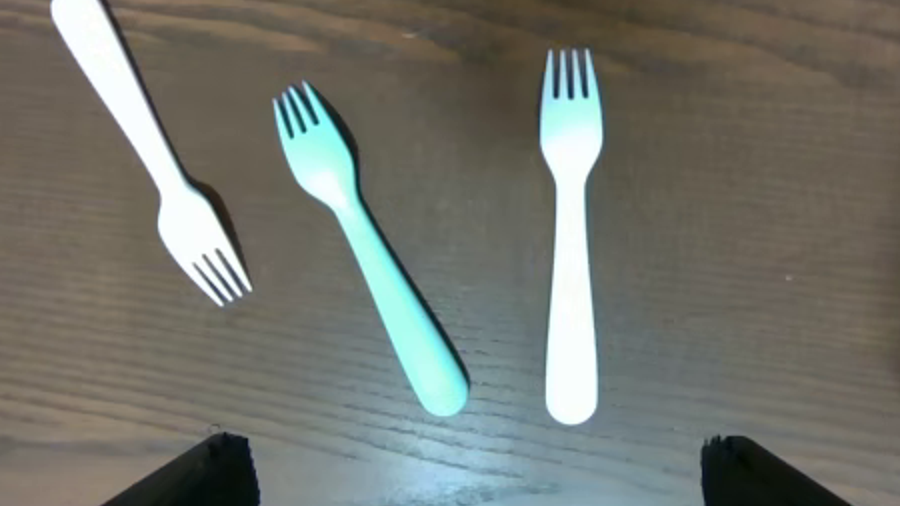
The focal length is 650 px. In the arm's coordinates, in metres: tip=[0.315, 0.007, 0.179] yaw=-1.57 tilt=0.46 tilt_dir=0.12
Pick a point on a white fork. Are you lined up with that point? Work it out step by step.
White fork: at (193, 233)
Where the gripper would land: (494, 317)
Offset right in the image: about -0.133 m
Offset up in the image: about 0.036 m
Image right, in the arm's axes = (cos(yaw), sin(yaw)) = (cos(-1.57), sin(-1.57)) = (0.001, -1.000)
Image up, in the arm's axes = (-sin(yaw), cos(yaw)) = (1.000, 0.001)
Move = offset right * image right + offset up * image up = -0.133 * (0.001, -1.000) + 0.036 * (1.000, 0.001) = (0.036, 0.133) m
Goal = tip + move = (0.315, 0.007) + (0.036, 0.133) = (0.351, 0.140) m
Length of the move = sqrt(0.036^2 + 0.133^2) = 0.138 m
Lined up (within 0.02 m)? 0.138 >= 0.02, so no
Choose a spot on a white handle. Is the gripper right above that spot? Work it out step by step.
White handle: at (81, 19)
Where the gripper would land: (494, 317)
Offset right in the image: about -0.188 m
Offset up in the image: about 0.132 m
Image right, in the arm's axes = (cos(yaw), sin(yaw)) = (cos(-1.57), sin(-1.57)) = (0.001, -1.000)
Image up, in the arm's axes = (-sin(yaw), cos(yaw)) = (1.000, 0.001)
Move = offset right * image right + offset up * image up = -0.188 * (0.001, -1.000) + 0.132 * (1.000, 0.001) = (0.132, 0.188) m
Goal = tip + move = (0.315, 0.007) + (0.132, 0.188) = (0.447, 0.195) m
Length of the move = sqrt(0.132^2 + 0.188^2) = 0.230 m
Lined up (within 0.02 m)? 0.230 >= 0.02, so no
